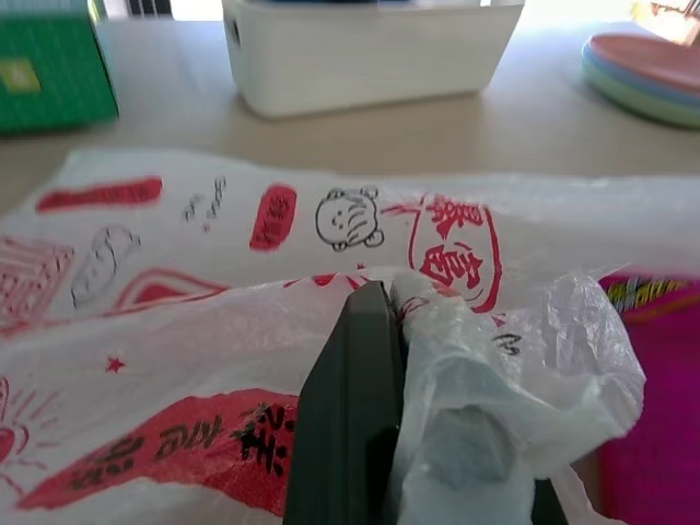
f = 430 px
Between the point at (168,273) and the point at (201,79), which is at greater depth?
the point at (201,79)

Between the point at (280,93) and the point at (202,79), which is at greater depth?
the point at (202,79)

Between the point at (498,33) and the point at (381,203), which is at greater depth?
the point at (498,33)

